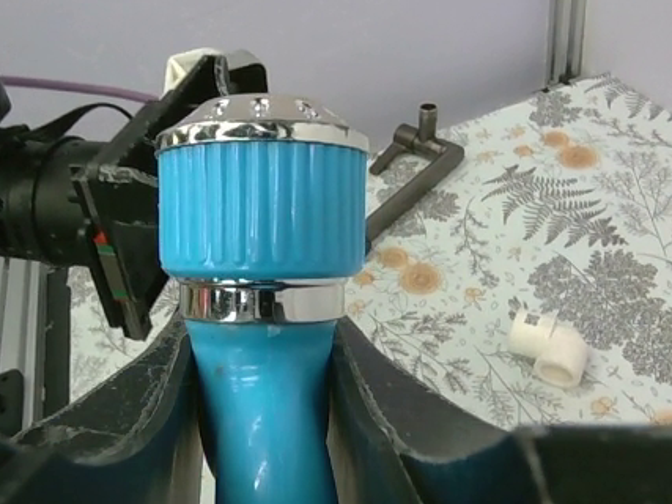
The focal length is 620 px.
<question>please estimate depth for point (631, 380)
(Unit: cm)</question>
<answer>49.7 cm.</answer>
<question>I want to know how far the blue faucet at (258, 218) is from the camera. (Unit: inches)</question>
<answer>4.0 in.</answer>
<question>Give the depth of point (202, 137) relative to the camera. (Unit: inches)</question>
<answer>4.1 in.</answer>
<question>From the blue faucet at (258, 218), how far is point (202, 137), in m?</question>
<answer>0.017 m.</answer>
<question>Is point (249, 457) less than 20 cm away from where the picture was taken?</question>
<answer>Yep.</answer>
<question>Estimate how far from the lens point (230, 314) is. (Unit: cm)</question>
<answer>10.6 cm.</answer>
